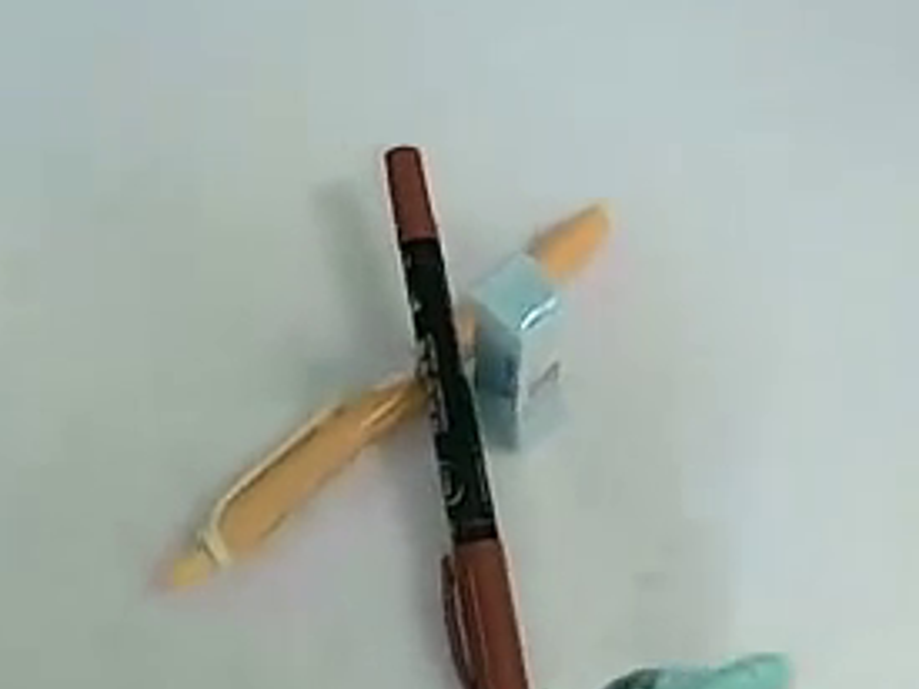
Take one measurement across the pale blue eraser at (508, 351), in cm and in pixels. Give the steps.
Real size ≈ 1.9 cm
Opposite edges: (476, 351), (559, 351)
Apparent size = 559 - 476 = 83 px
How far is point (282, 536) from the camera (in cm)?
33.0
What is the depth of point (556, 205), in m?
0.36
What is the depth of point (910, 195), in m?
0.37
